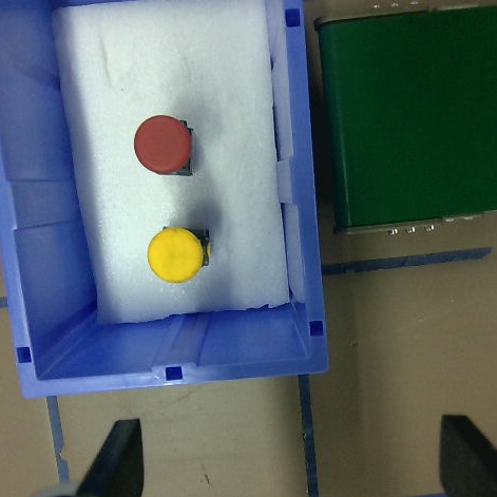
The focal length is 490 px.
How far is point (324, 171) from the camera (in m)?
0.421
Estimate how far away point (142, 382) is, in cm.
32.0
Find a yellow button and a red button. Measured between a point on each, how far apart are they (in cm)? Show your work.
Yellow button: at (175, 248), depth ≈ 33.7 cm
Red button: at (164, 142), depth ≈ 32.9 cm
Offset across the image ≈ 7.1 cm
Depth offset = 33.7 − 32.9 = 0.8 cm
Straight-line distance = √(offset across the image² + depth offset²) = √(7.1² + 0.8²) = 7.1 cm
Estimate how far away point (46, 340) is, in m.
0.338
